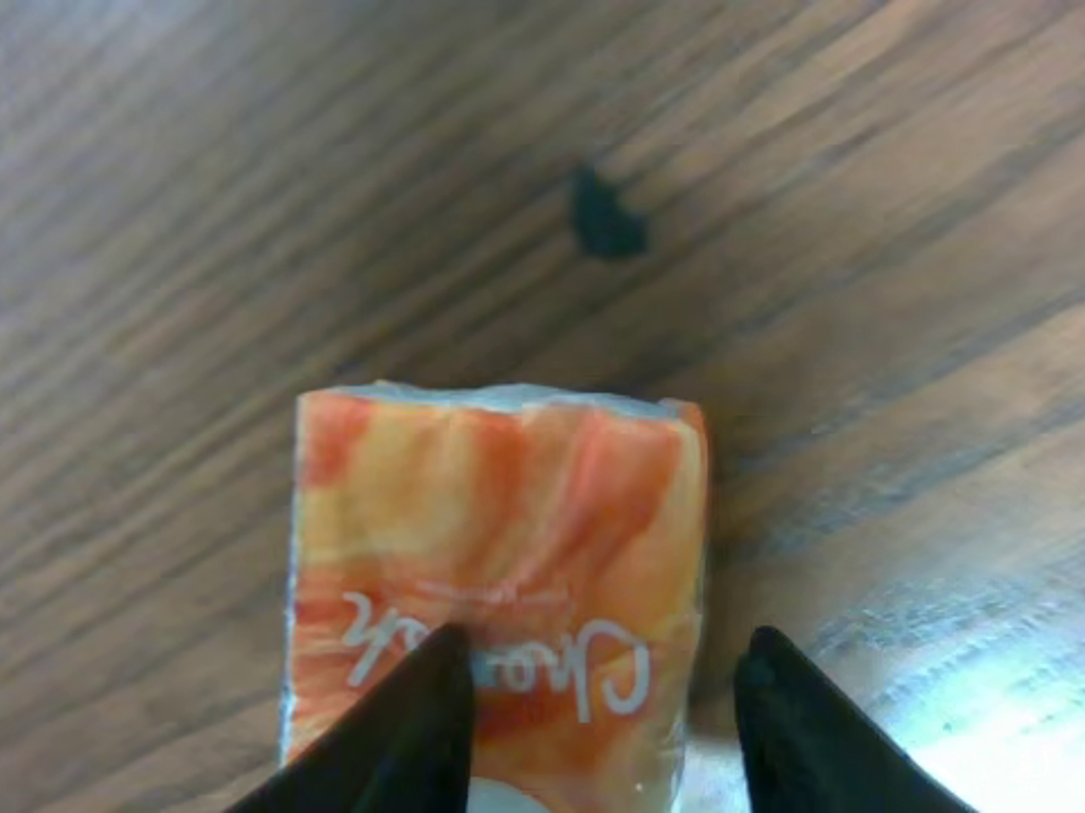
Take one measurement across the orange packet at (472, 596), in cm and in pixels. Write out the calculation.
True span ≈ 5.0 cm
Edge pixels: (293, 588), (699, 608)
Span in the image = √((699 − 293)² + (608 − 588)²) = 406 px
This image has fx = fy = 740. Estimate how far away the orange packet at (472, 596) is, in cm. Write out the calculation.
Depth = focal length × true span ÷ span in the image = 740 × 5.0 ÷ 406 = 9.1 cm
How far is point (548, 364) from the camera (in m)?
0.12
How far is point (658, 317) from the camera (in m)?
0.11
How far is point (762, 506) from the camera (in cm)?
10.9
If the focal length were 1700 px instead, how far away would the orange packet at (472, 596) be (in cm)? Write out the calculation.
Depth = focal length × true span ÷ span in the image = 1700 × 5.0 ÷ 406 = 20.9 cm
